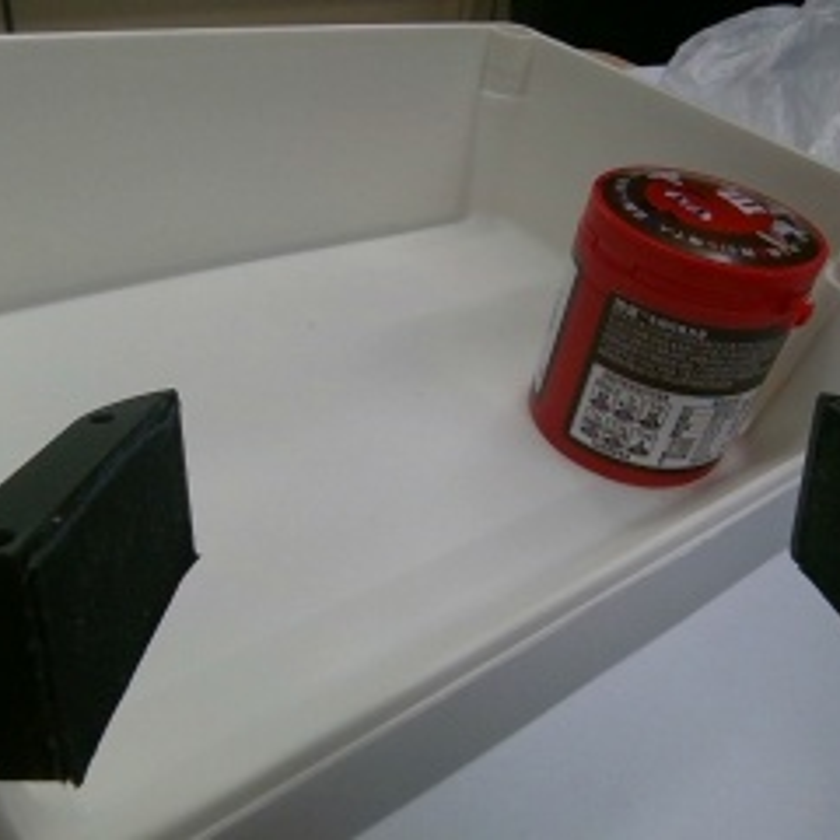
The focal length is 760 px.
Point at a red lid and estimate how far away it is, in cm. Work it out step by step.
Pixel: (691, 232)
Edges: (591, 202), (814, 276)
Span in the image = sqrt((814 - 591)**2 + (276 - 202)**2) = 235 px
Actual span ~ 5.8 cm
Distance from the camera = focal length * actual span / span in the image = 760 * 5.8 / 235 = 18.8 cm
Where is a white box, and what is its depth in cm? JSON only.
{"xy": [15, 229], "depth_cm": 24.2}
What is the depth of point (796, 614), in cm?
20.2
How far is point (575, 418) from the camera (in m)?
0.224
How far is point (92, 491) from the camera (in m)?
0.078
